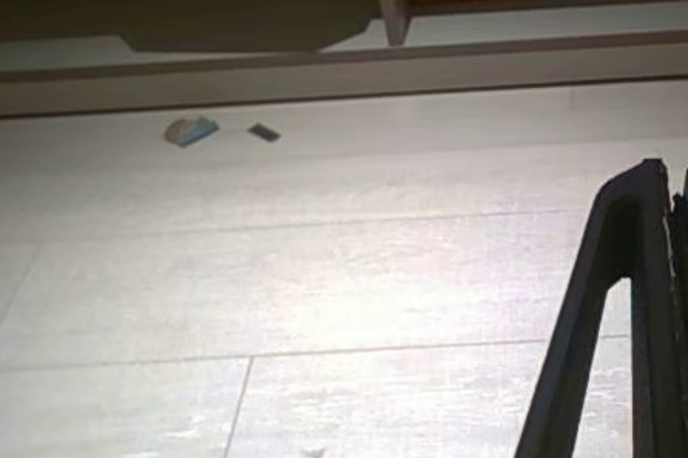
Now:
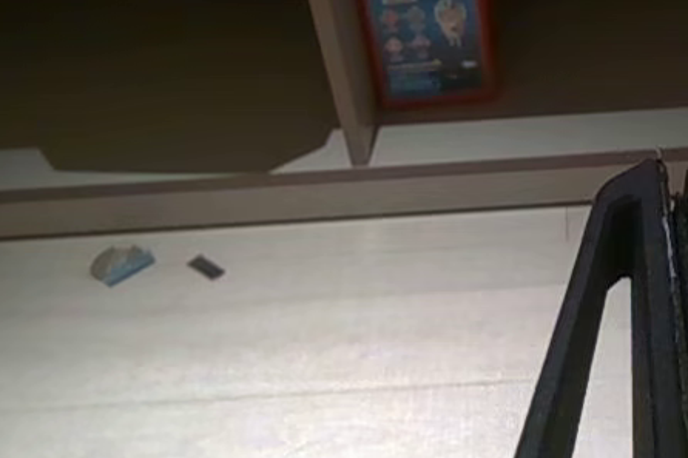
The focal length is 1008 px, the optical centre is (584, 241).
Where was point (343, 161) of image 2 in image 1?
[382, 42]
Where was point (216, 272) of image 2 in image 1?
[273, 136]
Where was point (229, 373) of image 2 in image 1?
[288, 208]
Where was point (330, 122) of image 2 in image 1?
[371, 9]
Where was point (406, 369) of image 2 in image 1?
[437, 204]
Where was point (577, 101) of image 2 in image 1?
out of view
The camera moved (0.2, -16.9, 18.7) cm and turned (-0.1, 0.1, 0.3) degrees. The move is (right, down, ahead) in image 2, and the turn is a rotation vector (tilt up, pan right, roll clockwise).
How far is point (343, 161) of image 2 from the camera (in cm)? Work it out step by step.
Match in image 1: (382, 42)
Lens distortion: small
With the camera's turn undone = (382, 42) rotated by (0.1, -0.1, -0.3) degrees = (379, 41)
Disparity in y = 41 − 161 = -120 px
Pixels from centre = 41 − 241 = -200 px
Depth = (focal length × move down − pixels from centre × move ahead) ÷ disparity = (1008 × (-16.9) − (-200) × 18.7) ÷ (-120) = (-17035.2 − (-3740)) ÷ (-120) = -13295.2 ÷ (-120) = 110.8 cm
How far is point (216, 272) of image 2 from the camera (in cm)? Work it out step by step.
Match in image 1: (273, 136)
Lens distortion: small
With the camera's turn undone = (273, 136) rotated by (0.1, -0.1, -0.3) degrees = (270, 136)
Disparity in y = 136 − 272 = -136 px
Pixels from centre = 136 − 241 = -105 px
Depth = (focal length × move down − pixels from centre × move ahead) ÷ disparity = (1008 × (-16.9) − (-105) × 18.7) ÷ (-136) = (-17035.2 − (-1963.5)) ÷ (-136) = -15071.7 ÷ (-136) = 110.8 cm
